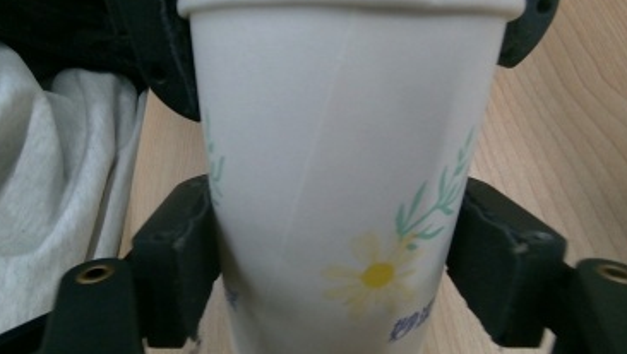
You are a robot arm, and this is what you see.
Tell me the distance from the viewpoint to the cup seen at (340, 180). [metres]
0.061 m
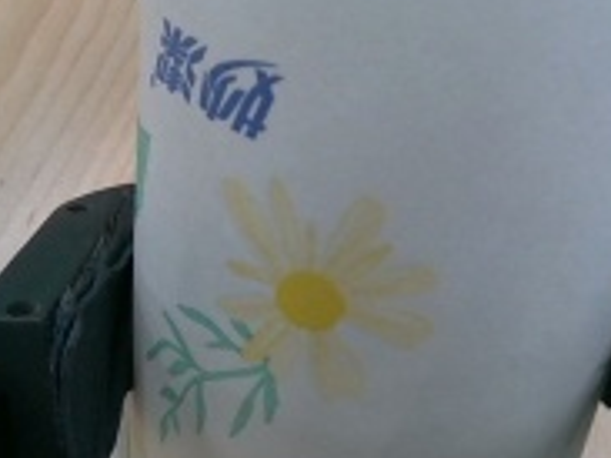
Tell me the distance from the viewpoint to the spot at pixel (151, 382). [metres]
0.082 m
